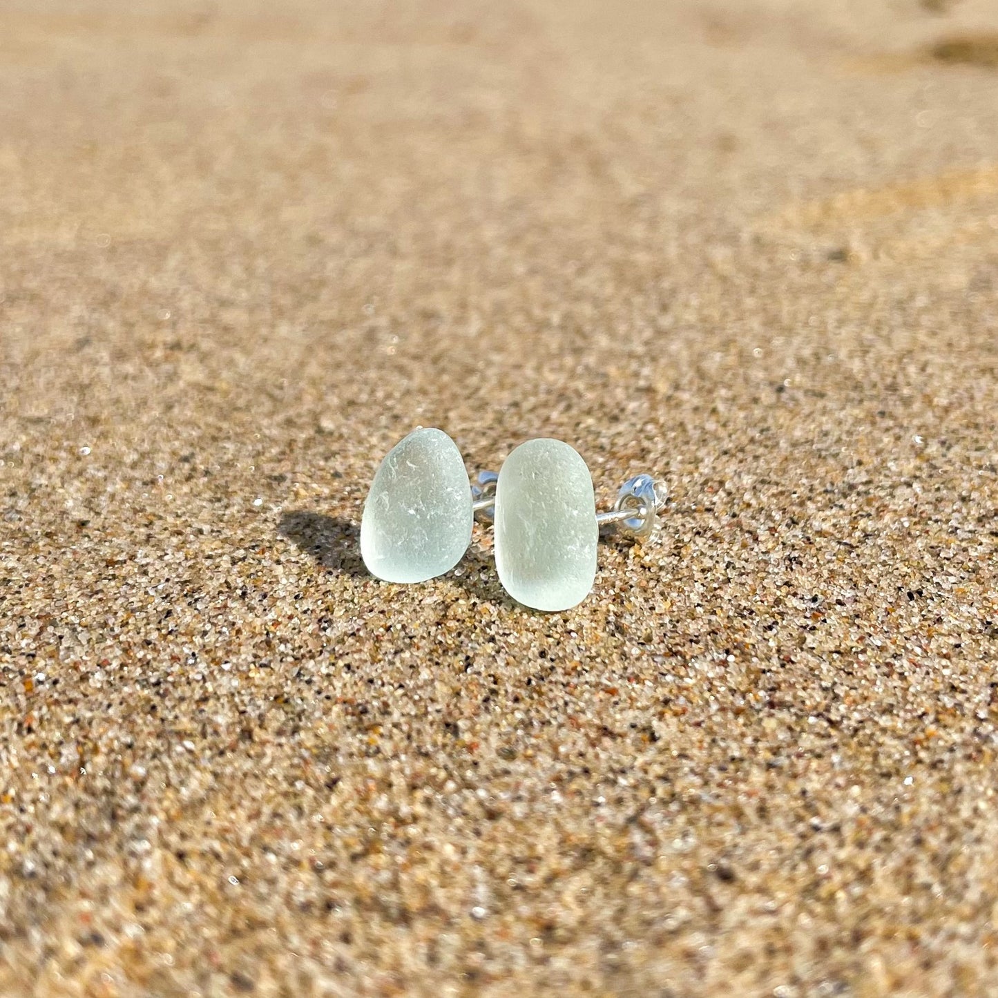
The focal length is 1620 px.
What is the depth value of the sea glass stud earring at (557, 521)?
Answer:
0.099 metres
